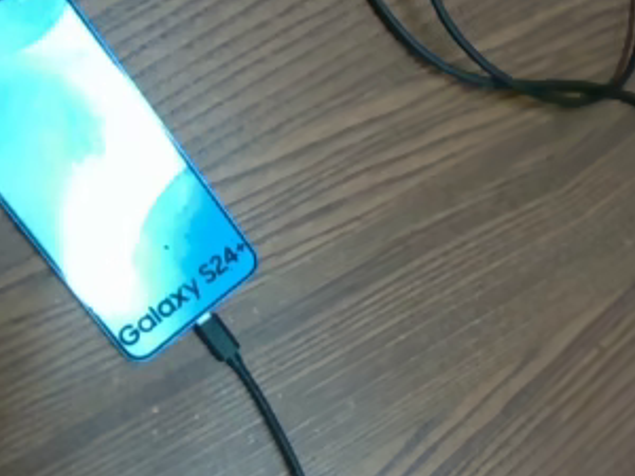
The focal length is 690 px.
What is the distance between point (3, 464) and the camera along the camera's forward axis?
28.0cm

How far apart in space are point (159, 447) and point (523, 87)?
260 millimetres

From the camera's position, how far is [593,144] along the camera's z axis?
405 millimetres

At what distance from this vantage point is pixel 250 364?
32.3 centimetres

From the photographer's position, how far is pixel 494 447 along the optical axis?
1.226ft

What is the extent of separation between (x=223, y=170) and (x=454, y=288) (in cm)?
13.7

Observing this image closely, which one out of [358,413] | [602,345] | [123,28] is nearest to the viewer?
[123,28]

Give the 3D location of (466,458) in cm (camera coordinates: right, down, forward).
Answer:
(8.0, 11.9, 36.7)

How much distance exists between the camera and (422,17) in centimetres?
36.5

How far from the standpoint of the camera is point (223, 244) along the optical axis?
12.23 inches

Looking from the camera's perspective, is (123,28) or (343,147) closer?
(123,28)

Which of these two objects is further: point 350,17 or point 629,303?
point 629,303

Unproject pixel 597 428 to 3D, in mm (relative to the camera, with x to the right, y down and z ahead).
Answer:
(162, 111, 401)

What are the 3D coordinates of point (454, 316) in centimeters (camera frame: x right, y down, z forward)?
(7.2, 4.2, 36.6)

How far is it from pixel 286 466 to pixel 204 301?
0.304 feet

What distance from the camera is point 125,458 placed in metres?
0.300

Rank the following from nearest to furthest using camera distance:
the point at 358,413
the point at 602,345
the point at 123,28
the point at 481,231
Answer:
the point at 123,28 → the point at 358,413 → the point at 481,231 → the point at 602,345

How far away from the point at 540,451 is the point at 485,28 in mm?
234

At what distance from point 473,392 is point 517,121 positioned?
5.86 inches

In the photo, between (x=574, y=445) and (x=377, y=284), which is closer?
(x=377, y=284)

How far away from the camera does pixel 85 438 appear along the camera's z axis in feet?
0.962

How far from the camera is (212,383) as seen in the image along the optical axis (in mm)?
316

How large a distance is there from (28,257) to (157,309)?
0.194 feet
